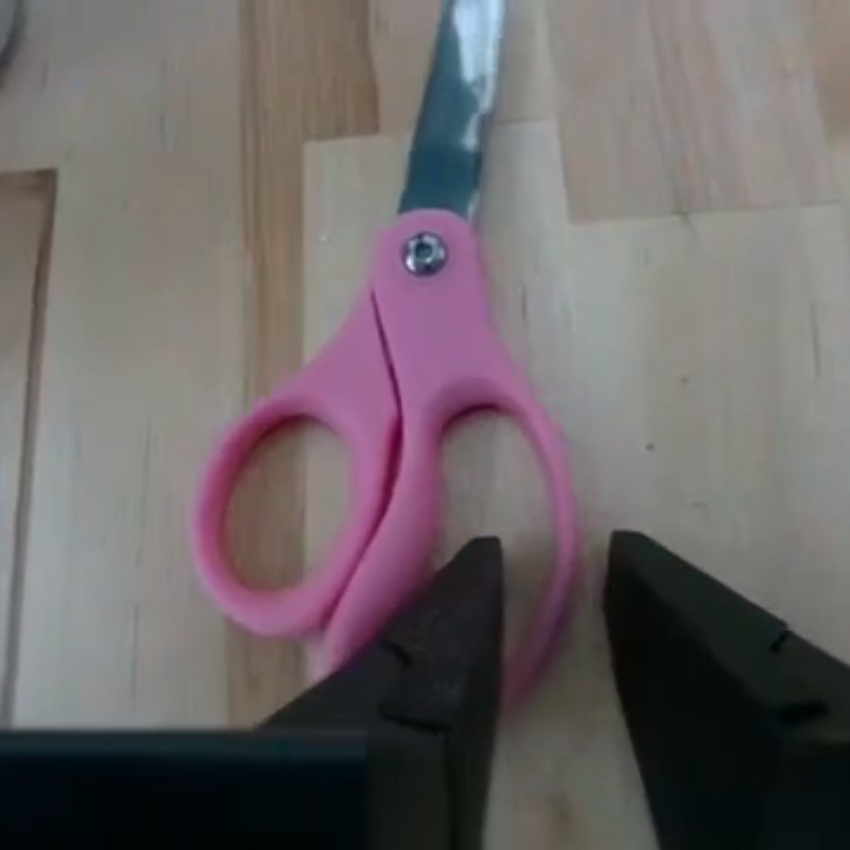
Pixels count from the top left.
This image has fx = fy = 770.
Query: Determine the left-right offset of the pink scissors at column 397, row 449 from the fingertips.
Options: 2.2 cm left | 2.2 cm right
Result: 2.2 cm left
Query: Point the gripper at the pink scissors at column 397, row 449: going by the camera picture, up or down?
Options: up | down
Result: up
